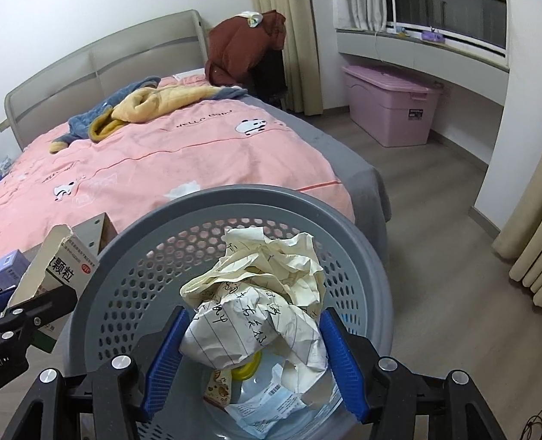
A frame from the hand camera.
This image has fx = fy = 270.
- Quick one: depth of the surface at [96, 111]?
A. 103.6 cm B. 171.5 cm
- A
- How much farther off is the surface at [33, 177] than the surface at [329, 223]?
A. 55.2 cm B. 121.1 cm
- A
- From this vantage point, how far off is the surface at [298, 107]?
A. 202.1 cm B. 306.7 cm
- A
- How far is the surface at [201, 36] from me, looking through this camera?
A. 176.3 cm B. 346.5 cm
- A
